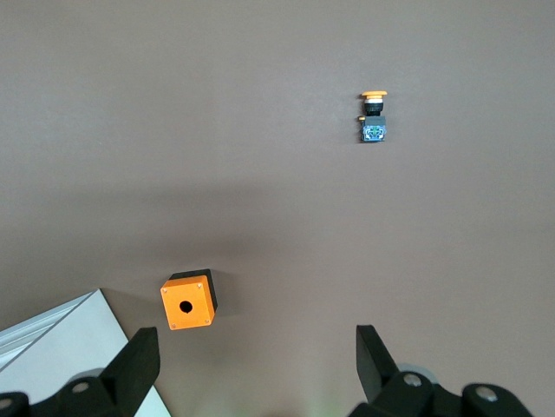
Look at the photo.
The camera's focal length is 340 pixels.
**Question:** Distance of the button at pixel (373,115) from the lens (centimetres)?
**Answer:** It's roughly 53.8 centimetres from the lens.

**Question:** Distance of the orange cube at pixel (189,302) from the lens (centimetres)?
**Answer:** It's roughly 57.2 centimetres from the lens.

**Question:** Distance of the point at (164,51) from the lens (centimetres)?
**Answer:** It's roughly 53.4 centimetres from the lens.

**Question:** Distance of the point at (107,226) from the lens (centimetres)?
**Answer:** It's roughly 59.7 centimetres from the lens.

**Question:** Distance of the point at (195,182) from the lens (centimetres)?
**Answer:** It's roughly 57.8 centimetres from the lens.

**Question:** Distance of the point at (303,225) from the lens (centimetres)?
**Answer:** It's roughly 59.1 centimetres from the lens.

